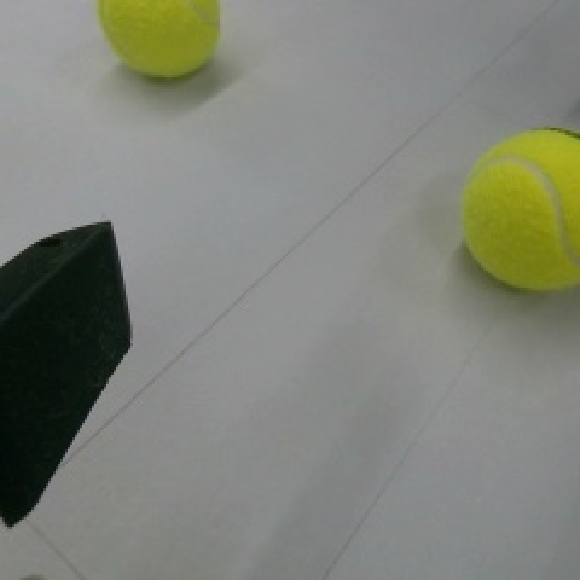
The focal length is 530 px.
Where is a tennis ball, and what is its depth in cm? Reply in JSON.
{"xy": [547, 192], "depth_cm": 19.0}
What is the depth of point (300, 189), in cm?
26.4
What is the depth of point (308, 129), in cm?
29.4
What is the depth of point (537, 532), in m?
0.17
